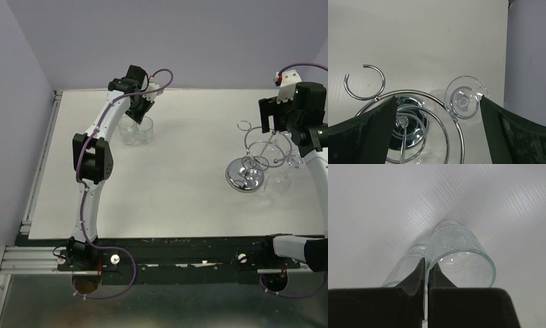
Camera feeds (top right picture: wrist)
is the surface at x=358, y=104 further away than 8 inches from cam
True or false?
true
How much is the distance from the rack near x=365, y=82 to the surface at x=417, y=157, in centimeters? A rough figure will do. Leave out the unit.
24
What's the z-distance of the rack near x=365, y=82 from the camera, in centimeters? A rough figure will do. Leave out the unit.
42
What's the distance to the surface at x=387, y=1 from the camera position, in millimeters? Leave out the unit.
459
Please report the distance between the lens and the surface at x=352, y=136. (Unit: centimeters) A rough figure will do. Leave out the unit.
8
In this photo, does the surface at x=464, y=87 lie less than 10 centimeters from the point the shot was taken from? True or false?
false
